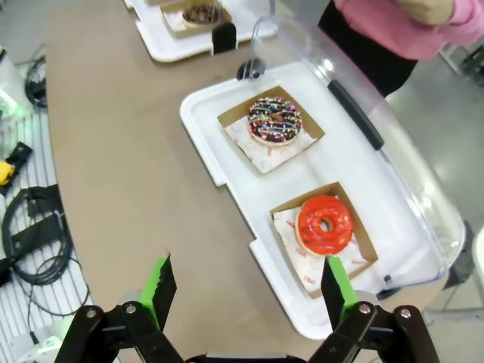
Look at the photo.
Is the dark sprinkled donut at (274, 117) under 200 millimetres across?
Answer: yes
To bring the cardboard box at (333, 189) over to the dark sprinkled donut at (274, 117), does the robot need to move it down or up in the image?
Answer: up
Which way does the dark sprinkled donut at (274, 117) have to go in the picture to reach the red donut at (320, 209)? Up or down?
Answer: down
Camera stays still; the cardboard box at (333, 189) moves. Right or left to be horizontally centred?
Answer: left
